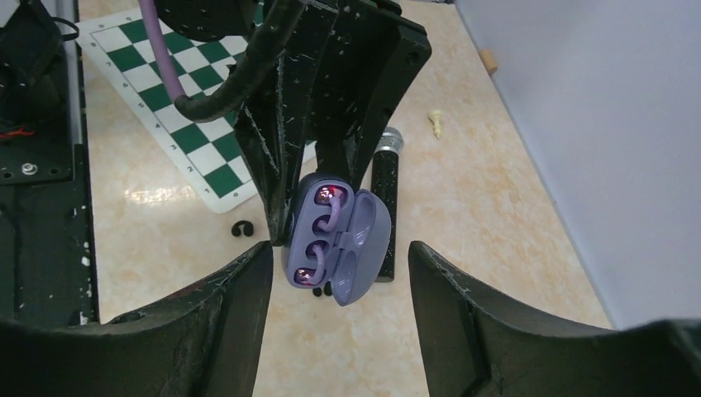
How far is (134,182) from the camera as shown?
428 mm

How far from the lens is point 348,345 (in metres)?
0.437

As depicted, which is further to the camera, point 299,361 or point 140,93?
point 140,93

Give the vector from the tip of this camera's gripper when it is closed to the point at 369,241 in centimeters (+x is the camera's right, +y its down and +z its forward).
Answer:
(1.3, -0.1, 2.4)

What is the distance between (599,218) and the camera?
2.032 feet

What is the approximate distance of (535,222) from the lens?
2.037 feet

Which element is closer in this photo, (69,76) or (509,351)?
(509,351)

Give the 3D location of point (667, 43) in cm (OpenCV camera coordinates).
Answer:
(44.8, -22.3, 50.1)

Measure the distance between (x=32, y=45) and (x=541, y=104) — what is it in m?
0.752

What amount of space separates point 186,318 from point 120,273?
38.7 cm

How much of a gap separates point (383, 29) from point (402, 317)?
1.263 ft

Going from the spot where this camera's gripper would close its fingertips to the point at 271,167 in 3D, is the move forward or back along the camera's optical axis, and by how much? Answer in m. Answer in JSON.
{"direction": "forward", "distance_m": 0.047}

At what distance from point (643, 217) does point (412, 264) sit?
606 mm

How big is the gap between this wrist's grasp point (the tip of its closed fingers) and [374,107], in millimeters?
83

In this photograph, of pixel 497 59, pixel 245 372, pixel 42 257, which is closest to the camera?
pixel 245 372

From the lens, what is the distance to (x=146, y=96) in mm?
474

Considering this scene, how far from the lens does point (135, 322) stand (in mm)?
69

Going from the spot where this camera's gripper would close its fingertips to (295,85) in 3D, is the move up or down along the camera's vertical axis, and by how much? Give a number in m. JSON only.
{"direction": "up", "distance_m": 0.075}

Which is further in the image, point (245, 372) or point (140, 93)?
point (140, 93)

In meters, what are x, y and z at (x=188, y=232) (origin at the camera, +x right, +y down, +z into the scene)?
(-0.194, 0.038, 0.426)

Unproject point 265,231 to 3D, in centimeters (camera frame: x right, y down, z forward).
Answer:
(-10.9, 3.9, 45.8)

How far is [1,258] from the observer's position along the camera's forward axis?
13.90 inches

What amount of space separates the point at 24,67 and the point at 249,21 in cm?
24.1

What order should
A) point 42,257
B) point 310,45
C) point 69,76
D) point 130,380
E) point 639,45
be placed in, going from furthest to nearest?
point 639,45 → point 69,76 → point 42,257 → point 310,45 → point 130,380

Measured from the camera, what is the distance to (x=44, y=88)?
1.246ft

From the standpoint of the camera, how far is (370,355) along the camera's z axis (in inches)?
17.36

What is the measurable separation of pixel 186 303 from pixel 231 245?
0.372 m
